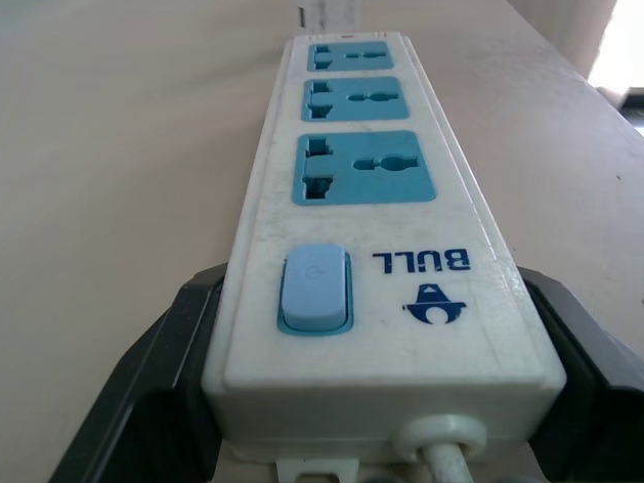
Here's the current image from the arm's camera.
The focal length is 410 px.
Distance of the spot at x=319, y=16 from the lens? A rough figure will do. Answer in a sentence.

I'd say 0.22 m.

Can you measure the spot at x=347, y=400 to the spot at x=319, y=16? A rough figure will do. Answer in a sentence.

My estimate is 0.22 m.

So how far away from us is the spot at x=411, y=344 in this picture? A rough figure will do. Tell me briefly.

Maybe 0.06 m.

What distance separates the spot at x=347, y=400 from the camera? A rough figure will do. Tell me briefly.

Looks like 0.06 m.

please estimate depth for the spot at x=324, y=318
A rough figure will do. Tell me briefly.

0.06 m or so.

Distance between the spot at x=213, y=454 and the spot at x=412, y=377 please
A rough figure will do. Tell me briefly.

roughly 0.04 m

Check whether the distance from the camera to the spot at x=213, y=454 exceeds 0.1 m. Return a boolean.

false

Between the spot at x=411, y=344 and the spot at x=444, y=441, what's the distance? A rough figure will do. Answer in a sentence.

That's roughly 0.02 m.

